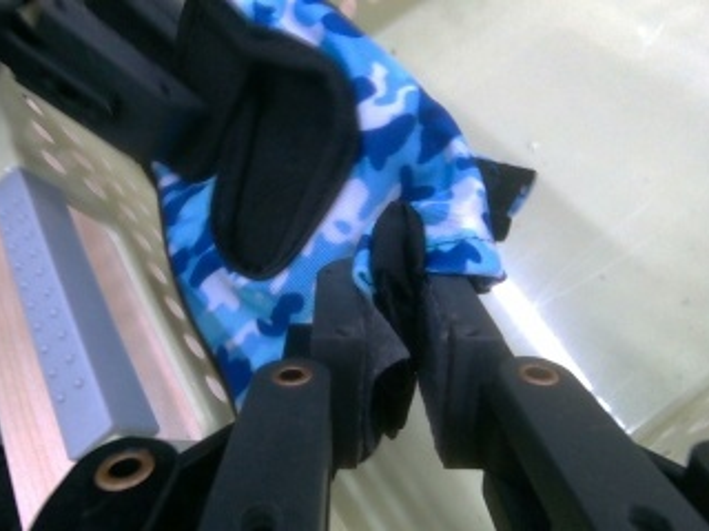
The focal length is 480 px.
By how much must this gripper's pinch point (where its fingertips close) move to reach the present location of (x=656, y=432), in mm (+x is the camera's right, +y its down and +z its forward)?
(80, 41, 26)

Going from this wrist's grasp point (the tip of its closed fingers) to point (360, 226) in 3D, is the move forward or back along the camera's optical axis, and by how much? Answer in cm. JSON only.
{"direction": "back", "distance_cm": 2.3}

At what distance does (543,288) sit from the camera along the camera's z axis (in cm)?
16.2

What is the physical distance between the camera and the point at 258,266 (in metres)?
0.096

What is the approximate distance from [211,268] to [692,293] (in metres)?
0.145

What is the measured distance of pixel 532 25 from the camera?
209 millimetres

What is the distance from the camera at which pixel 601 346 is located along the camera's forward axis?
5.95 inches

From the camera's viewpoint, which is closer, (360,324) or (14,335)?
(360,324)

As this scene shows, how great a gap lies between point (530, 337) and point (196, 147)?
117 millimetres

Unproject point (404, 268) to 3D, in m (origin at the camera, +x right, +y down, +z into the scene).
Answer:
(0.009, 0.001, 0.087)

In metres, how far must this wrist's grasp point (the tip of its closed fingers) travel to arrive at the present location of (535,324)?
0.071

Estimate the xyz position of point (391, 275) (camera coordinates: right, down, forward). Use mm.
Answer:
(6, 2, 87)

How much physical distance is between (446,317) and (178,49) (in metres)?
0.083

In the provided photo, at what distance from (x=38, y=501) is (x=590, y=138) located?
0.791 ft

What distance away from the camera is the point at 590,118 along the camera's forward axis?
0.607ft

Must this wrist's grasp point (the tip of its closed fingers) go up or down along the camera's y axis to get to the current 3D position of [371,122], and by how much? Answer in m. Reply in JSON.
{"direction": "up", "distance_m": 0.032}

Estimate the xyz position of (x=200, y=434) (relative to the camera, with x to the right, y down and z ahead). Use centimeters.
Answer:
(-5.4, 5.9, 16.5)

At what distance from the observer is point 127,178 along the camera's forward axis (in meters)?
0.200

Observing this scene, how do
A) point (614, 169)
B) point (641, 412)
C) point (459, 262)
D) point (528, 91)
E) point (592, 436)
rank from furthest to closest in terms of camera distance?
point (528, 91) → point (614, 169) → point (641, 412) → point (459, 262) → point (592, 436)

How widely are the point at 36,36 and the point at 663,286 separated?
17.8 cm

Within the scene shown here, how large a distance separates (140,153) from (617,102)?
0.172 meters

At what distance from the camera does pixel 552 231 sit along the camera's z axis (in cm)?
17.0

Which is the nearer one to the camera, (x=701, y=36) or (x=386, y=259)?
(x=386, y=259)

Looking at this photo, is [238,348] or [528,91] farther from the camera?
[528,91]

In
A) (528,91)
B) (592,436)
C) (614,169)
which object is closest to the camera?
(592,436)

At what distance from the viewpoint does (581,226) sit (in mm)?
168

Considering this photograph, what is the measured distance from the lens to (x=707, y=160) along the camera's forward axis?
0.169 metres
